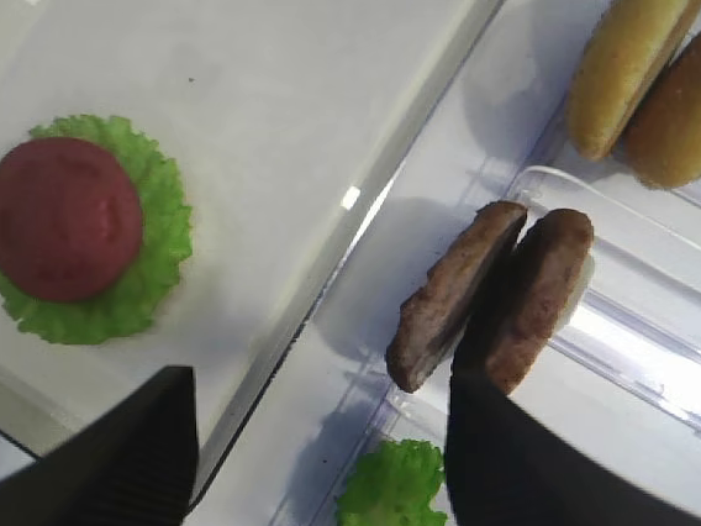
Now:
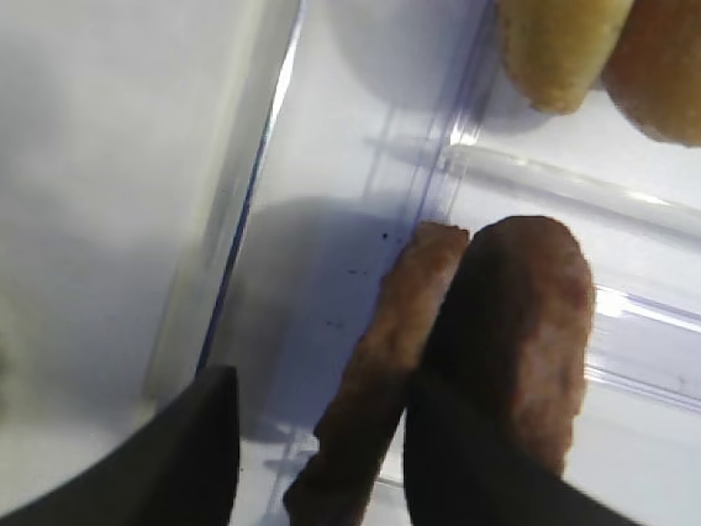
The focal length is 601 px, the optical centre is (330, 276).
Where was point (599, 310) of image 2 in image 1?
[602, 320]
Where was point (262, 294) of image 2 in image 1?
[374, 254]
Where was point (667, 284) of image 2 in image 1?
[653, 313]
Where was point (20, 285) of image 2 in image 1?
[224, 210]
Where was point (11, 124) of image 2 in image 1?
[253, 113]
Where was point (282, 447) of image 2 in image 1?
[358, 364]
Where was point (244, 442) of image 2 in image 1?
[335, 354]
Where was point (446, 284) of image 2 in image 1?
[510, 214]
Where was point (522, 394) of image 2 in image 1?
[542, 275]
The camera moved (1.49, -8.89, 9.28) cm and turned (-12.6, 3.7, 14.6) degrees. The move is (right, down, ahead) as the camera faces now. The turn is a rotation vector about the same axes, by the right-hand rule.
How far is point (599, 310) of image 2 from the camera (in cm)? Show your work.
In image 1: (602, 320)
Lens distortion: small
With the camera's turn undone = (602, 320) rotated by (12.6, -3.7, -14.6) degrees = (547, 124)
Shift in y = 124 − 310 = -186 px
Pixels from centre = 124 − 276 = -152 px
Depth = (focal length × move down − pixels from centre × move ahead) ÷ shift = (601 × (-8.89) − (-152) × 9.28) ÷ (-186) = (-5342.89 − (-1410.56)) ÷ (-186) = -3932.33 ÷ (-186) = 21.1 cm
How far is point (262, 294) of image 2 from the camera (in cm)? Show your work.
In image 1: (374, 254)
Lens distortion: small
With the camera's turn undone = (374, 254) rotated by (12.6, -3.7, -14.6) degrees = (312, 114)
Shift in y = 114 − 294 = -180 px
Pixels from centre = 114 − 276 = -162 px
Depth = (focal length × move down − pixels from centre × move ahead) ÷ shift = (601 × (-8.89) − (-162) × 9.28) ÷ (-180) = (-5342.89 − (-1503.36)) ÷ (-180) = -3839.53 ÷ (-180) = 21.3 cm
